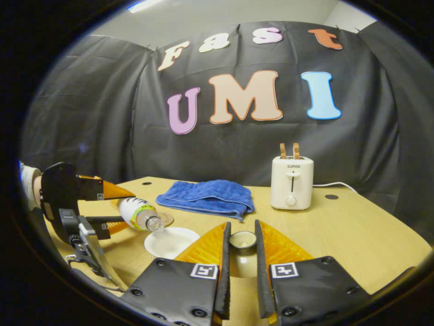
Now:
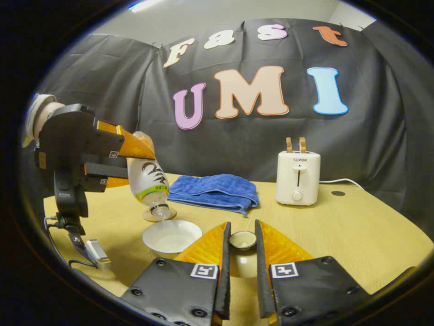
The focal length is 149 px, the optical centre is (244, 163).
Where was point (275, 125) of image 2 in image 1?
[268, 129]
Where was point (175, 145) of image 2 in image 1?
[170, 149]
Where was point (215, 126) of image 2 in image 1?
[209, 131]
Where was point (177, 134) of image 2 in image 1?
[172, 138]
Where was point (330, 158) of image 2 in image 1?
[323, 162]
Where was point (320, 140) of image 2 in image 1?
[313, 144]
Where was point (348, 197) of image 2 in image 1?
[341, 201]
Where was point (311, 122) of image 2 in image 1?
[304, 126]
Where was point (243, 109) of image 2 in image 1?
[237, 114]
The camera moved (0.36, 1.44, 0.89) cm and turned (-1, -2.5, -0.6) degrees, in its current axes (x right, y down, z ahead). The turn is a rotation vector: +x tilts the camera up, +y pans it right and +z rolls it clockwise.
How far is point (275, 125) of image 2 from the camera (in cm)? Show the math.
Same point in image 1: (268, 129)
Lens distortion: too large to triangulate
Depth by eye: about 72.7 cm
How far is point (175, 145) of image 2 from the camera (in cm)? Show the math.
Same point in image 1: (170, 149)
Lens distortion: too large to triangulate
Depth by eye: about 94.2 cm
